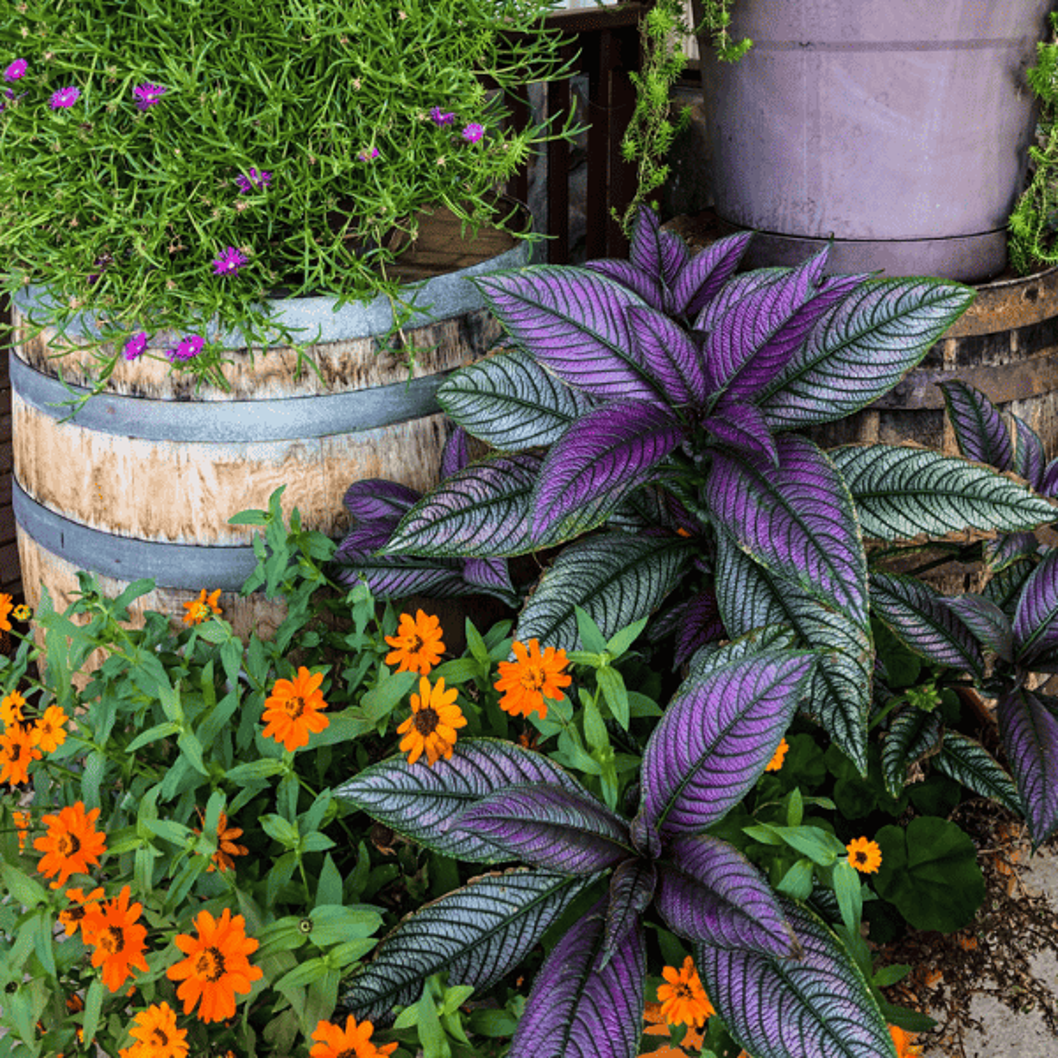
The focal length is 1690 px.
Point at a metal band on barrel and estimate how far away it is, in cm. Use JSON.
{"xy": [231, 411], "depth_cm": 185.5}
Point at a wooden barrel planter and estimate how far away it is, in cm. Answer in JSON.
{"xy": [233, 439], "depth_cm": 186.8}
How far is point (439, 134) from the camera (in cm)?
181.4
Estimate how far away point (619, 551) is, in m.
1.869
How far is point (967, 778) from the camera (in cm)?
184.0
